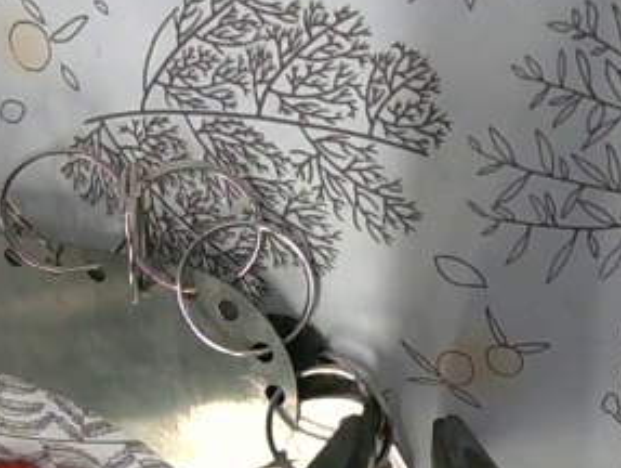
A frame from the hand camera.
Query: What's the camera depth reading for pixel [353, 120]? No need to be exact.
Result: It's about 139 millimetres away.
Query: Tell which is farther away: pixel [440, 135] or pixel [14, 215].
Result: I think pixel [14, 215].
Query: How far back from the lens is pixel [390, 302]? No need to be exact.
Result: Depth: 145 millimetres.
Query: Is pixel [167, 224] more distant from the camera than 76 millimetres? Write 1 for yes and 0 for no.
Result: 1
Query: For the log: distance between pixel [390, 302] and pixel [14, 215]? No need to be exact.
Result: I'd say 81 millimetres.
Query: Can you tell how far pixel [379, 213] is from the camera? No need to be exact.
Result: Depth: 141 millimetres.
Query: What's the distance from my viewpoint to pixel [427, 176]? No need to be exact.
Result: 136 millimetres, roughly.
